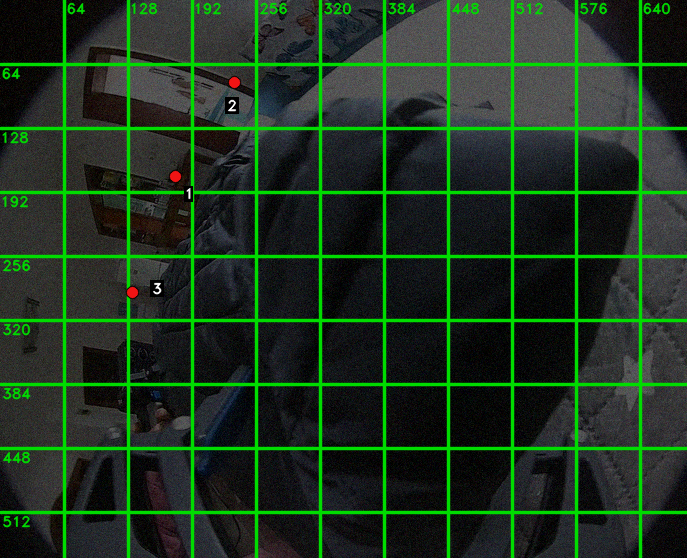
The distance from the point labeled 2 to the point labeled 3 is 3.2 m.
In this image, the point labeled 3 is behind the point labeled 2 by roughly 1.8 m.
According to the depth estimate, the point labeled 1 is 1.9 m from the camera.
